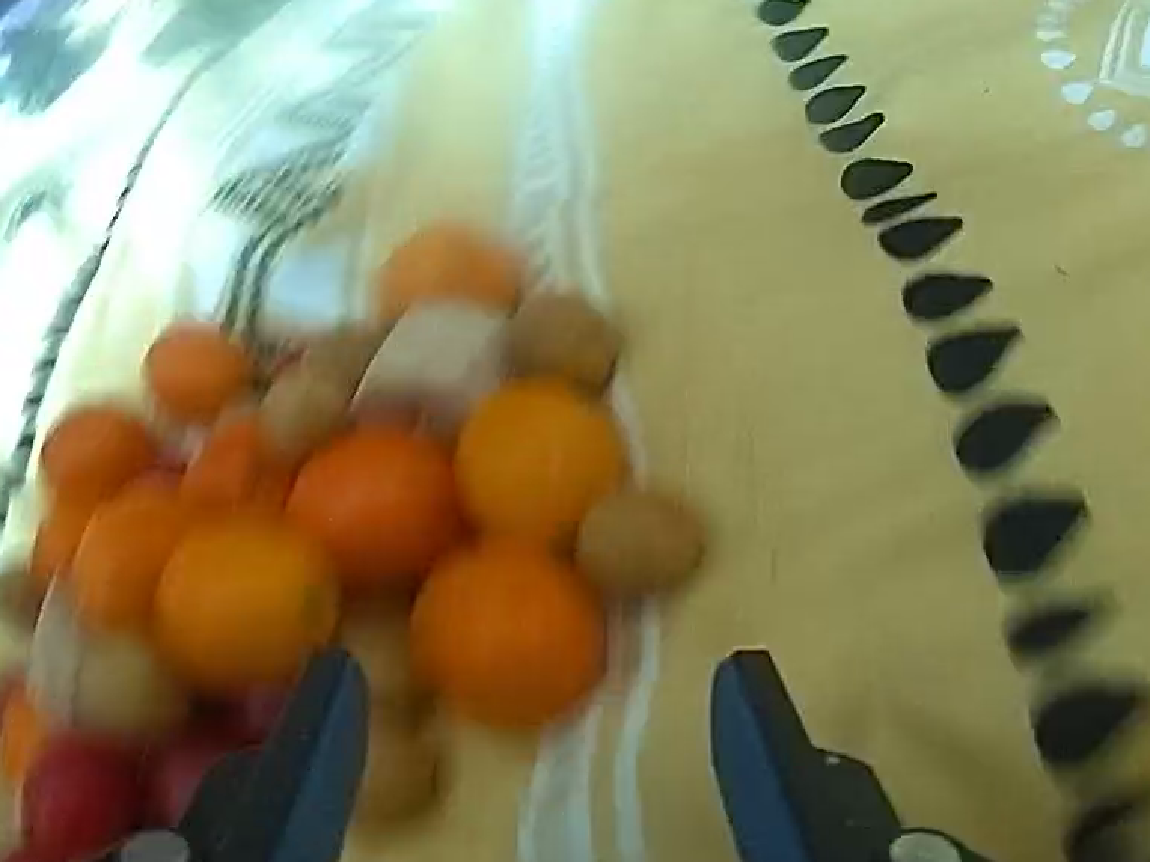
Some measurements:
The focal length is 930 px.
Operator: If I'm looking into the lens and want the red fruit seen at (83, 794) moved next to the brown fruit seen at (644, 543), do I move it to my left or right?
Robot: left
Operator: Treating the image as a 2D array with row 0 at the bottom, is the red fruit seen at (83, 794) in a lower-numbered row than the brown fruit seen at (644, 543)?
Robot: yes
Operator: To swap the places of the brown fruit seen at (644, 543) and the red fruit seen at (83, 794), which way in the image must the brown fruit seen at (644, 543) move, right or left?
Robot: left
